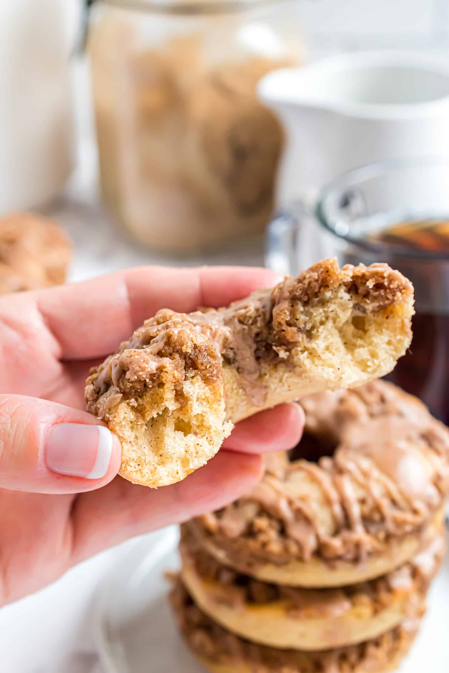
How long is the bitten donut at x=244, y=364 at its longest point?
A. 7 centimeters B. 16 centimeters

A. 7 centimeters

